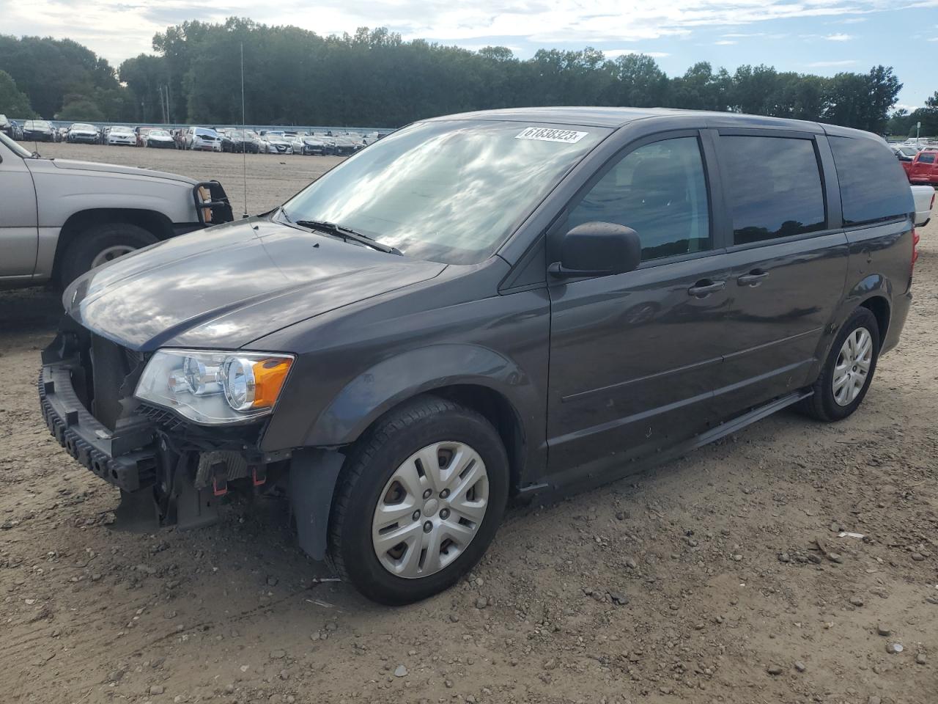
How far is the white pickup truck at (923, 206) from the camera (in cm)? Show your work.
Edge pixels: (920, 185), (925, 226)
Physical span ≈ 39.0 cm
Span in pixels = sqrt((925 - 920)^2 + (226 - 185)^2) = 41 px
Focal length ≈ 790 px
Distance from the camera = focal length * physical span / span in pixels = 790 * 39.0 / 41 = 751.5 cm
